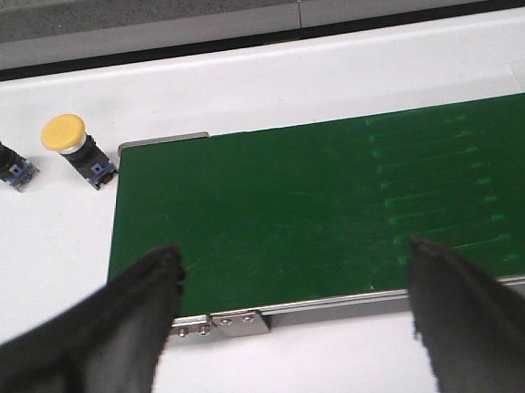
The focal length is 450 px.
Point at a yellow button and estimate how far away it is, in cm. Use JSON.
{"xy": [64, 133], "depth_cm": 39.4}
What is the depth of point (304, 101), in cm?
47.9
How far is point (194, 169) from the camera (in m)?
0.37
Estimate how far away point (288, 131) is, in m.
0.38
